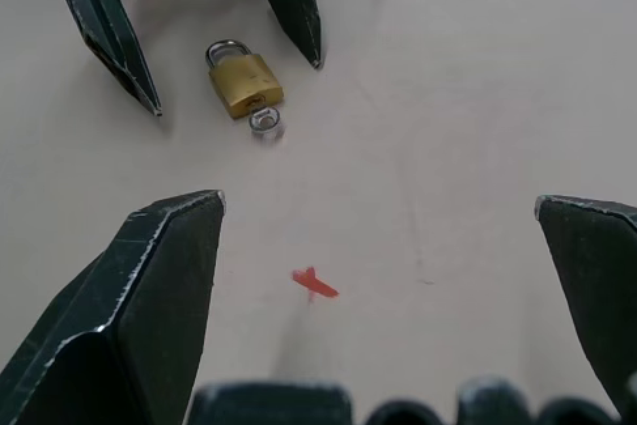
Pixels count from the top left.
> How far off is the brass padlock from whoever took this picture? Give it in inches. Digits only.
8.3
> More than 0.5 inches wide: is that true of the brass padlock? (yes/no)
Yes.
